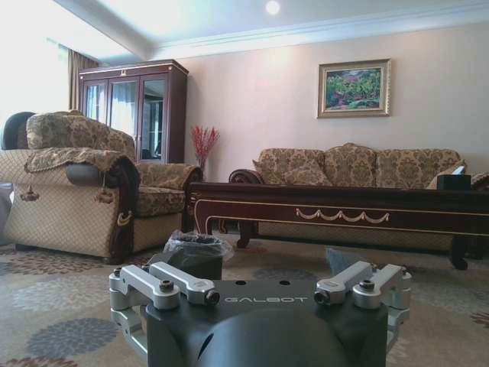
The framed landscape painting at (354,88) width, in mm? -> Probably around 757 mm.
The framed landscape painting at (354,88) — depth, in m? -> It's roughly 3.376 m from the lens.
